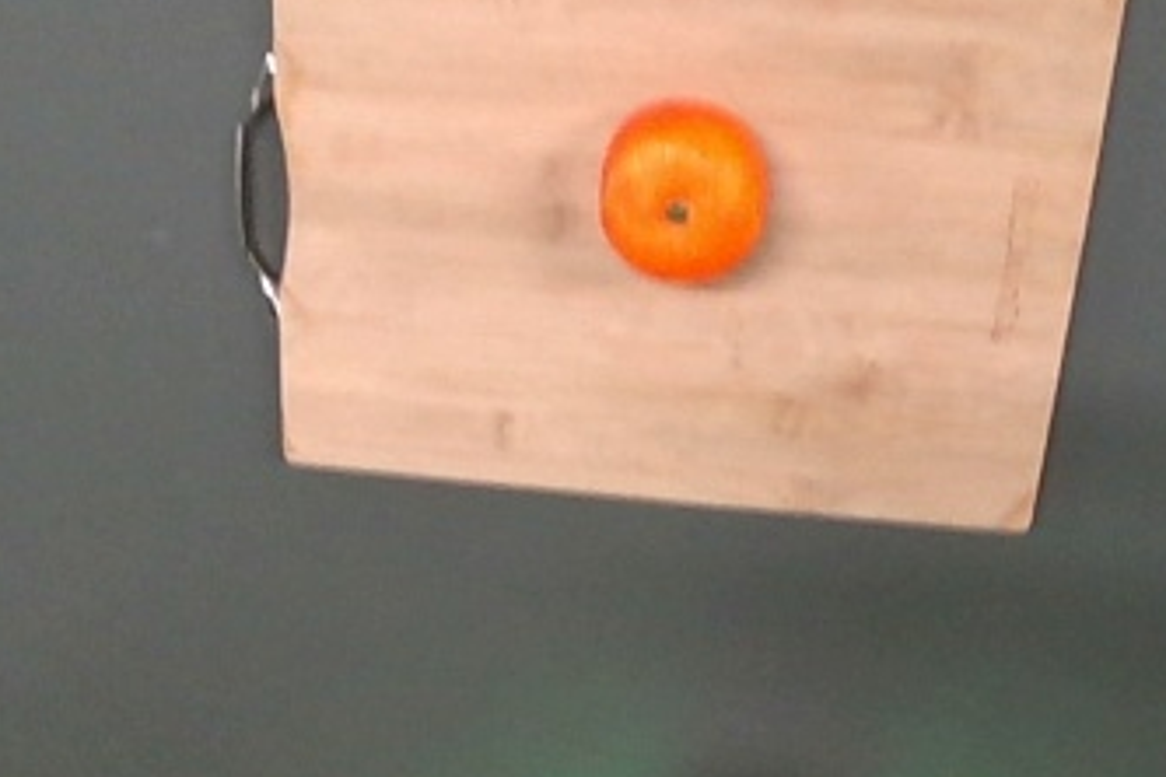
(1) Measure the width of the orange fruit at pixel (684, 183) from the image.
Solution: 2.4 inches or so.
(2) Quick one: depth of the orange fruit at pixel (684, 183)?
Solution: 19.4 inches or so.
